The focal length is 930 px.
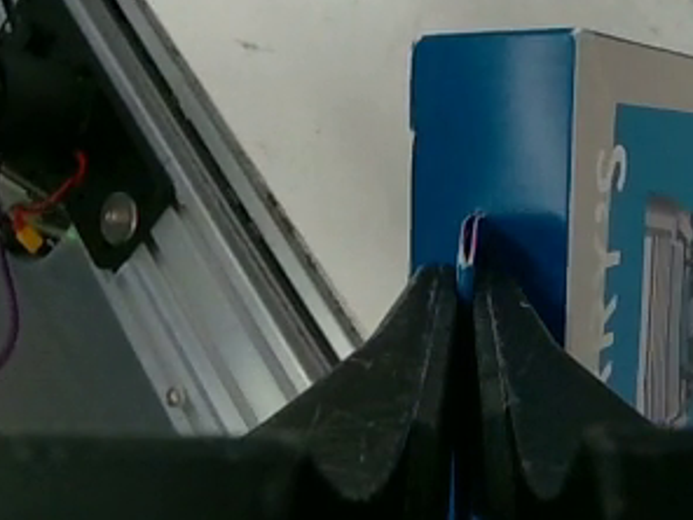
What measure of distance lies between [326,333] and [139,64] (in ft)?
0.692

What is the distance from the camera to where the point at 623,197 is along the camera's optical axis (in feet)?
0.505

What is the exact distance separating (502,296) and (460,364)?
0.035 ft

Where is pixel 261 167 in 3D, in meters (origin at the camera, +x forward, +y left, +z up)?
(0.487, 0.043, 0.048)

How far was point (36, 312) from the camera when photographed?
23.74 inches

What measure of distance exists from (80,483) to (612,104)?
0.130m

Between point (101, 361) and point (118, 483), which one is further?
point (101, 361)

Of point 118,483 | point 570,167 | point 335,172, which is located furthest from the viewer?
point 335,172

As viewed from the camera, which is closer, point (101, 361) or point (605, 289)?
point (605, 289)

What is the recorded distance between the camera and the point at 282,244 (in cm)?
47.5

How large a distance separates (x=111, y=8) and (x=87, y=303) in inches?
7.01

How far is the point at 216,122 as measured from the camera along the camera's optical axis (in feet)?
1.676

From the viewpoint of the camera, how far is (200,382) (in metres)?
0.510

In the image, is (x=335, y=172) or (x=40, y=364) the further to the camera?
(x=40, y=364)

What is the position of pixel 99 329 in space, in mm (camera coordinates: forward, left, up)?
(564, 141, -38)

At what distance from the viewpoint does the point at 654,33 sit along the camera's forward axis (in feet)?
1.161

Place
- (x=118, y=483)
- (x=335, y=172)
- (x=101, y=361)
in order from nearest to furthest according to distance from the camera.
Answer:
(x=118, y=483) → (x=335, y=172) → (x=101, y=361)

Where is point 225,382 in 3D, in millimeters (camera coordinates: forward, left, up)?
(499, 61, -62)

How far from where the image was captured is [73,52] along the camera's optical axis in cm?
57.5

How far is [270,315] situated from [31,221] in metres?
0.190

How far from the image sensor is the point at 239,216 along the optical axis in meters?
0.498

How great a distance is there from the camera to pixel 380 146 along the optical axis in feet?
1.441

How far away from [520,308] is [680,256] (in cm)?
6.9
